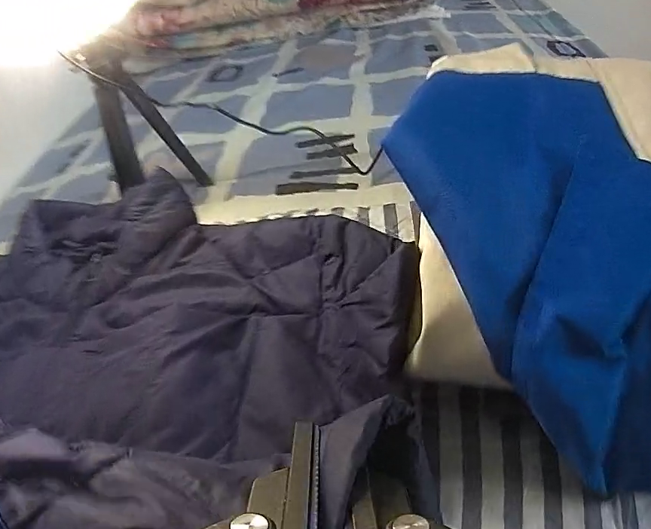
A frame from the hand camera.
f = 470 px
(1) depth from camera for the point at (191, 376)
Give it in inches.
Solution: 10.4in
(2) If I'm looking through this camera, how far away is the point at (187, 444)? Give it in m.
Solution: 0.229m
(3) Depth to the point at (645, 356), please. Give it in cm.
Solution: 16.0cm
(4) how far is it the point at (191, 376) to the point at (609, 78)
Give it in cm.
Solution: 35.1cm
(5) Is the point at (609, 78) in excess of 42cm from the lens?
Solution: no
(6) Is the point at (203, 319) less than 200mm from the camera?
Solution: no
